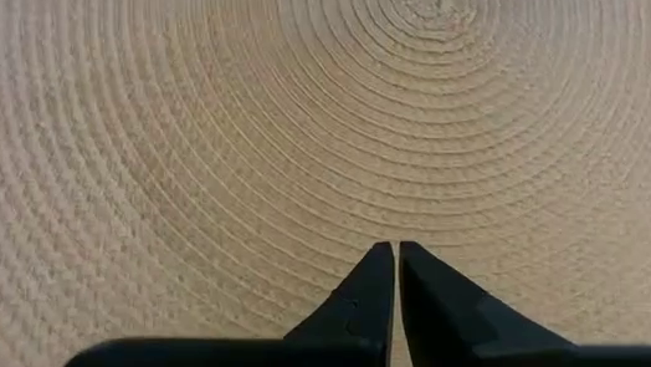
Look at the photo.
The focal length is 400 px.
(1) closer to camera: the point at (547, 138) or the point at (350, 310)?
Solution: point at (350, 310)
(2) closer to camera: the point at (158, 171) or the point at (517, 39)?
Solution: point at (158, 171)
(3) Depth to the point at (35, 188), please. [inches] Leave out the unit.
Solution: 5.0
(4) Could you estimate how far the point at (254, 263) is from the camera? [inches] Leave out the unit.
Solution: 5.0
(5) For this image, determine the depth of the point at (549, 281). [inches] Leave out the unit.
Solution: 5.2
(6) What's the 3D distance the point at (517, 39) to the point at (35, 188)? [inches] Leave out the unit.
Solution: 6.9
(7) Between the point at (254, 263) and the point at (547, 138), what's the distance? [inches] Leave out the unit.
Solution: 4.5
